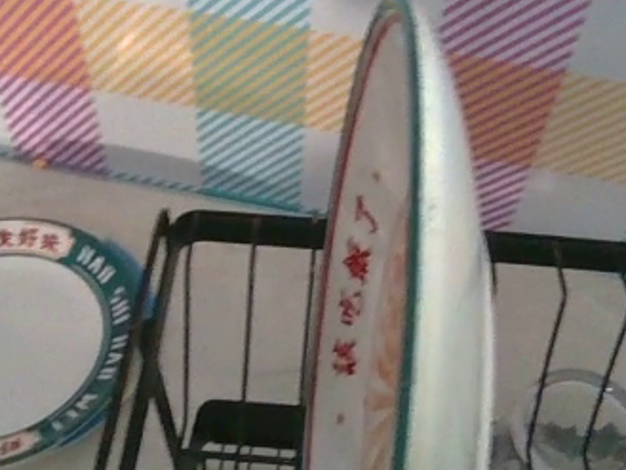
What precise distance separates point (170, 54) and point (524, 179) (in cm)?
28.4

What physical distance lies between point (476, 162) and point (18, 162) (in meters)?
0.398

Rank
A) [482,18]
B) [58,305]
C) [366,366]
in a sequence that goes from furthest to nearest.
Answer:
[58,305] → [482,18] → [366,366]

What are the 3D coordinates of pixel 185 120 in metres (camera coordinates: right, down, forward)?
(-0.102, -0.092, 0.601)

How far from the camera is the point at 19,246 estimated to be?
0.560 metres

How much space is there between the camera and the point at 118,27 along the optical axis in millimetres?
547

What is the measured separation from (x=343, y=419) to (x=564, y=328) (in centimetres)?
36.3

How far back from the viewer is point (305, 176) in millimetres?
618

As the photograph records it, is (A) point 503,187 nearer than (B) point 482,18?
No

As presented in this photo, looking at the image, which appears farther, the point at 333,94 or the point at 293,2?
the point at 333,94

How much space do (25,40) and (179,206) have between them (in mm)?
176

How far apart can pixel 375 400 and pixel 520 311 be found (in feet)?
1.195

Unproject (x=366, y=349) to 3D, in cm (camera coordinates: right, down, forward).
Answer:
(1.8, 3.9, 25.3)

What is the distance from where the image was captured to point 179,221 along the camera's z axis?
11.31 inches

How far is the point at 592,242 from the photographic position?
29.8 cm

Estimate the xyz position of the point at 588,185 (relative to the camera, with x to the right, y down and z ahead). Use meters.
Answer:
(0.208, -0.037, 0.564)

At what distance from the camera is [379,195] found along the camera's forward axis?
244mm

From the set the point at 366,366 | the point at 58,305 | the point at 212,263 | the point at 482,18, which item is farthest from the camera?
the point at 212,263

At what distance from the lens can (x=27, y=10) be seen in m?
0.552

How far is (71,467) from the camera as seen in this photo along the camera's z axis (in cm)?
47.3

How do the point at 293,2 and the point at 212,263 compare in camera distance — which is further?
the point at 212,263

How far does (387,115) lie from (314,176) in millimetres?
405

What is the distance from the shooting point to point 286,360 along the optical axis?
0.535 meters
